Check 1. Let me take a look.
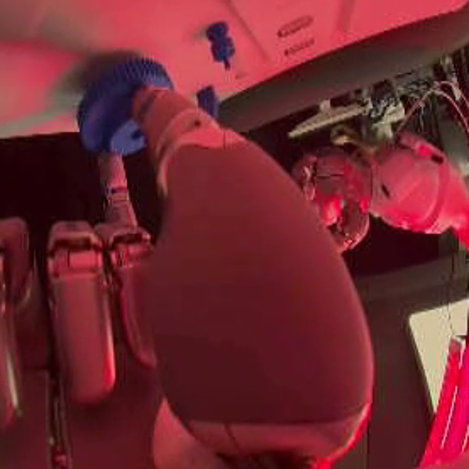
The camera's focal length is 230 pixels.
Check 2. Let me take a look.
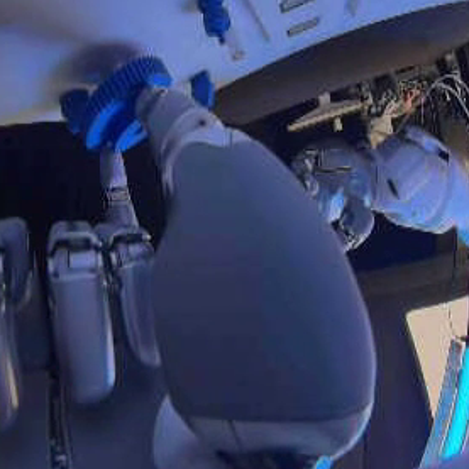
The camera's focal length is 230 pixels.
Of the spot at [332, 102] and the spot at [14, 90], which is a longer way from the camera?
The spot at [332, 102]
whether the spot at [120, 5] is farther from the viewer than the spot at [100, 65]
No
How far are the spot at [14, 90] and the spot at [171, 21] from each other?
3.8 inches
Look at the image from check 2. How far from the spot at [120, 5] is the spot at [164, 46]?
2.0 inches
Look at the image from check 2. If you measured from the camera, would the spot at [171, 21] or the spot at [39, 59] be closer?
The spot at [39, 59]
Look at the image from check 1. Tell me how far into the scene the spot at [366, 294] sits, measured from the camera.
111.5 inches
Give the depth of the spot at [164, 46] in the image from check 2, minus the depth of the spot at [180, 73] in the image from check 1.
-1.3 inches
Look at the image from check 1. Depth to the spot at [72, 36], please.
2.5 inches
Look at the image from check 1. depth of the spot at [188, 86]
7.1 inches
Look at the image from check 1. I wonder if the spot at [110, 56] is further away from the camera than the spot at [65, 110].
No
